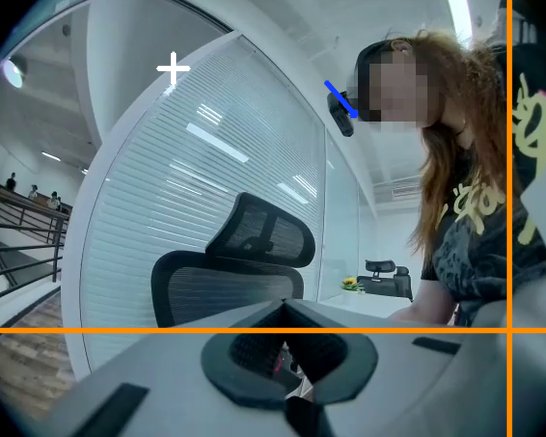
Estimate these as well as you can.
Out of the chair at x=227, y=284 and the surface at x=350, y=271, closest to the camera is the chair at x=227, y=284.
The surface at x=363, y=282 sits 135.8cm from the camera.
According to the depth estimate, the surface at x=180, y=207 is 39.2cm from the camera.
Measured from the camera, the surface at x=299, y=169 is 86.7cm away.
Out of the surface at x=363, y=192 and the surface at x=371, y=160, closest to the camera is the surface at x=363, y=192.
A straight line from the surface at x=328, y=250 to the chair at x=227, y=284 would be 81.8cm long.
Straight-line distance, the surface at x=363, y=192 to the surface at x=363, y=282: 151.8cm.
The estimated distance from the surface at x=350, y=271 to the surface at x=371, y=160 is 249.8cm.
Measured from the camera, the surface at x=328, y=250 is 99.9cm away.
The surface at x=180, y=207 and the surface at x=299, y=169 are 69.9cm apart.
